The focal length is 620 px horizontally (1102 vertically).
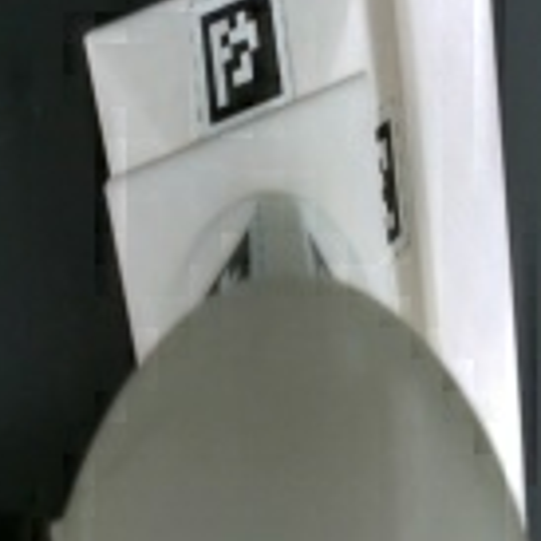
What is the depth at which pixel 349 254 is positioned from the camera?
13.3cm

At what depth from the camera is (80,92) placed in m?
0.19

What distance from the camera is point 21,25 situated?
0.611 ft

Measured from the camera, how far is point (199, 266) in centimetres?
13.4

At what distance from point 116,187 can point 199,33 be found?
0.174 ft

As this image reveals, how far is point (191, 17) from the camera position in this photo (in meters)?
0.18

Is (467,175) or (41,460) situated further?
(41,460)

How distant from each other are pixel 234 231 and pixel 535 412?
129 millimetres

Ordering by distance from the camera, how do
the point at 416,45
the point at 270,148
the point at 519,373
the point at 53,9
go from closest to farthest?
the point at 270,148
the point at 416,45
the point at 53,9
the point at 519,373

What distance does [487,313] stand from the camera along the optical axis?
0.17 m

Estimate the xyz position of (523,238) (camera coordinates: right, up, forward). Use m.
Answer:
(0.082, 0.006, 0.200)

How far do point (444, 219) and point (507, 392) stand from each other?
35 millimetres

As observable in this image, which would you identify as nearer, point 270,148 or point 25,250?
point 270,148

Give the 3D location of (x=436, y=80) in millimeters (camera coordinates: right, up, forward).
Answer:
(43, 28, 161)

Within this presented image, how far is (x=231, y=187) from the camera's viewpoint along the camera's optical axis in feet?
0.43

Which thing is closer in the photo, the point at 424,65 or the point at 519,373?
the point at 424,65

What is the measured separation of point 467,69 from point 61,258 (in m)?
0.13

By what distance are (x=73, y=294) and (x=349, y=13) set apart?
10.0 centimetres

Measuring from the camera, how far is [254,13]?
17.3 centimetres

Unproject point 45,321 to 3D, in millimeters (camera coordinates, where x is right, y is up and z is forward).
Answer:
(-72, -9, 202)

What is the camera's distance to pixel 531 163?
0.642ft

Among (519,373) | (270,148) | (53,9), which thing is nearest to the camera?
(270,148)
